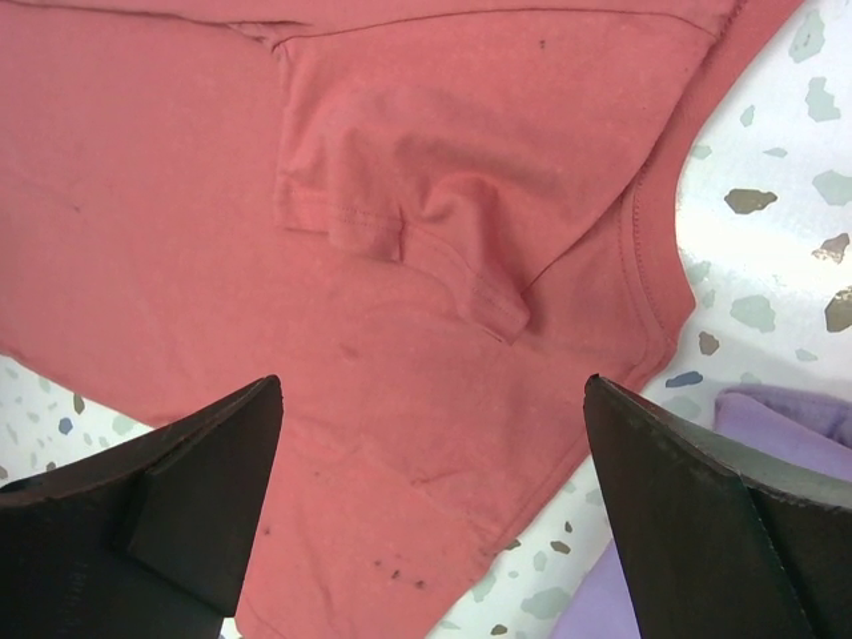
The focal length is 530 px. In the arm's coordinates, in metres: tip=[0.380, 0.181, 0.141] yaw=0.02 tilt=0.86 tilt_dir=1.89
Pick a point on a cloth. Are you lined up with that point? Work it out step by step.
Cloth: pixel (796, 426)
Spot straight below the gripper: (516, 346)
Gap right in the image ≈ 0.113 m
Gap up in the image ≈ -0.021 m
Image right, in the arm's axes = (cos(yaw), sin(yaw)) = (cos(0.02), sin(0.02)) = (1.000, 0.020)
Image up, in the arm's axes = (-sin(yaw), cos(yaw)) = (-0.020, 1.000)
Move = gap right · image right + gap up · image up = 0.113 · (1.000, 0.020) + (-0.021) · (-0.020, 1.000) = (0.113, -0.019) m
Goal = tip + move = (0.380, 0.181) + (0.113, -0.019) = (0.493, 0.162) m
Length of the move = √(0.113² + (-0.019)²) = 0.115 m
Lined up (within 0.02 m)? 0.115 ≥ 0.02, so no
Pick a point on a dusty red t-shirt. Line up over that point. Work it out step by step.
Dusty red t-shirt: pixel (401, 207)
Spot straight below the gripper: (516, 346)
Gap right in the image ≈ -0.063 m
Gap up in the image ≈ 0.073 m
Image right, in the arm's axes = (cos(yaw), sin(yaw)) = (cos(0.02), sin(0.02)) = (1.000, 0.020)
Image up, in the arm's axes = (-sin(yaw), cos(yaw)) = (-0.020, 1.000)
Move = gap right · image right + gap up · image up = -0.063 · (1.000, 0.020) + 0.073 · (-0.020, 1.000) = (-0.064, 0.072) m
Goal = tip + move = (0.380, 0.181) + (-0.064, 0.072) = (0.316, 0.253) m
Length of the move = √((-0.064)² + 0.072²) = 0.096 m
Lined up already (within 0.02 m)? 0.096 ≥ 0.02, so no
